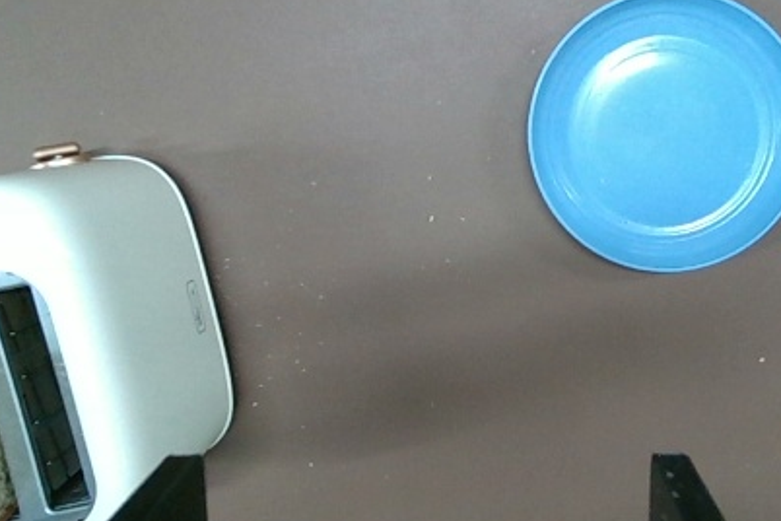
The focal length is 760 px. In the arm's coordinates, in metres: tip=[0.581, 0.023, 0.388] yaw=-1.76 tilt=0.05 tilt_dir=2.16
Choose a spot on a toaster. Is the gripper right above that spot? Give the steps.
Toaster: at (84, 275)
Going straight down, the gripper lands at: (485, 202)
Offset right in the picture: about -0.215 m
Offset up in the picture: about -0.014 m
Picture right, in the arm's axes = (cos(yaw), sin(yaw)) = (cos(-1.76), sin(-1.76)) = (-0.188, -0.982)
Picture up, in the arm's axes = (-sin(yaw), cos(yaw)) = (0.982, -0.188)
Move = offset right * picture right + offset up * picture up = -0.215 * (-0.188, -0.982) + (-0.014) * (0.982, -0.188) = (0.027, 0.214) m
New position = tip + move = (0.581, 0.023) + (0.027, 0.214) = (0.608, 0.237) m
Distance to move = sqrt(0.027^2 + 0.214^2) = 0.216 m
Lined up (within 0.02 m)? 0.216 >= 0.02, so no
